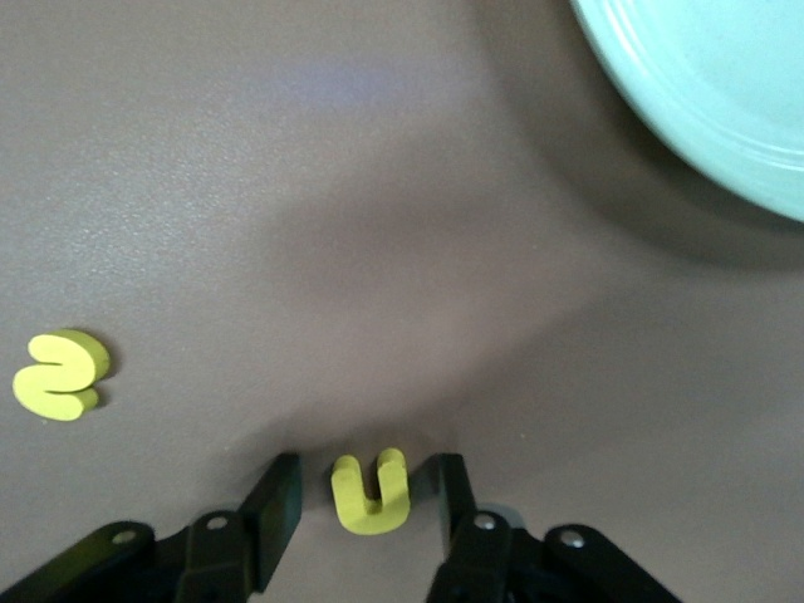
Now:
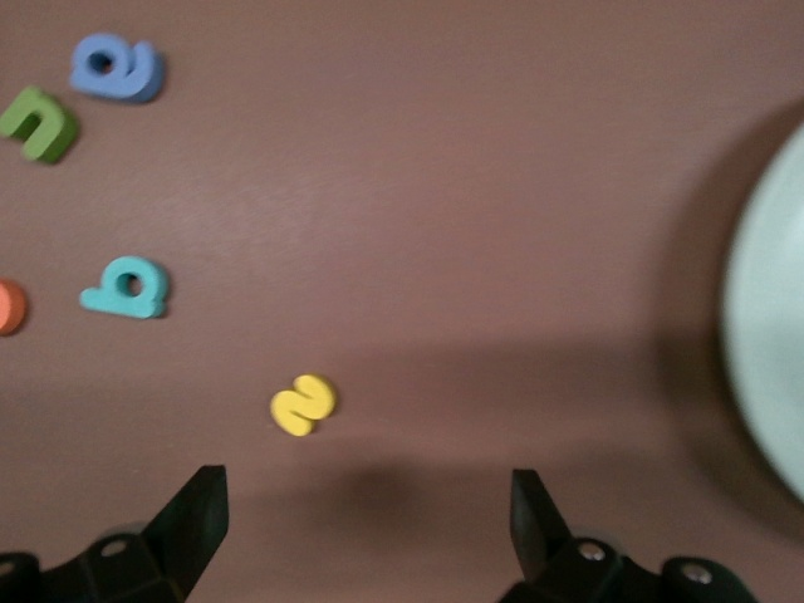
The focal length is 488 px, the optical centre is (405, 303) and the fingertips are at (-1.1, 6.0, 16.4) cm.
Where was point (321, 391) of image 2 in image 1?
[73, 348]
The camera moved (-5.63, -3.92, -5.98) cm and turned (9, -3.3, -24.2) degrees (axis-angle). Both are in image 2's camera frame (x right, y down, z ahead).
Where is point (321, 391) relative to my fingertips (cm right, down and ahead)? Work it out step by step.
Same point in image 1: (73, 348)
Lens distortion: small
Without the rotation = (73, 348) rotated by (-9, 3.3, 24.2) degrees = (105, 290)
Parallax in x = 105 - 321 = -216 px
Pixels from centre = 105 - 405 = -300 px
Depth = (focal length * move right - pixels from centre * move ahead) / parallax = (488 * (-5.63) - (-300) * (-5.98)) / (-216) = (-2747.44 - 1794) / (-216) = -4541.44 / (-216) = 21.0 cm
Right of the camera = (x - centre x) * depth / focal length = (321 - 405) * 21.0 / 488 = -3.6 cm
Down from the camera = (y - centre y) * depth / focal length = (391 - 303) * 21.0 / 488 = 3.8 cm
Offset = (right, down, depth) - fingertips = (-3.6, 3.8, 21.0) - (-1.1, 6.0, 16.4) = (-2.5, -2.2, 4.6) cm
Between the fingers? no
